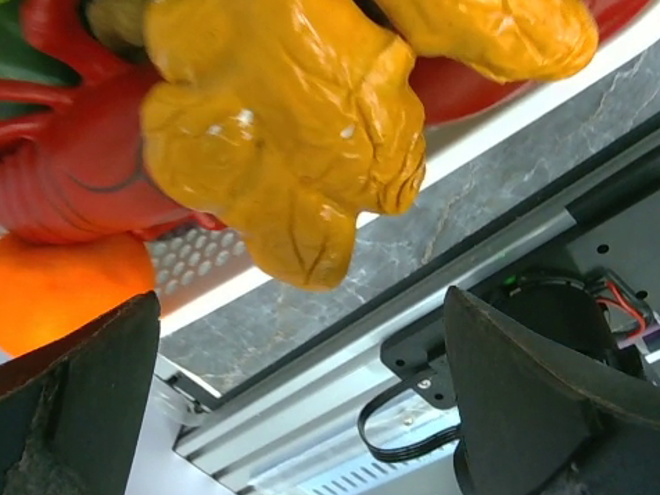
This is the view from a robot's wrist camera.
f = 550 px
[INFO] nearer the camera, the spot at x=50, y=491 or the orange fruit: the spot at x=50, y=491
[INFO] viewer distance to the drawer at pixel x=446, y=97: not in view
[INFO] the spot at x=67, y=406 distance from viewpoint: 8.9 centimetres
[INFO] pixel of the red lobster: x=64, y=168
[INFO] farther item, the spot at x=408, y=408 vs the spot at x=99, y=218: the spot at x=408, y=408
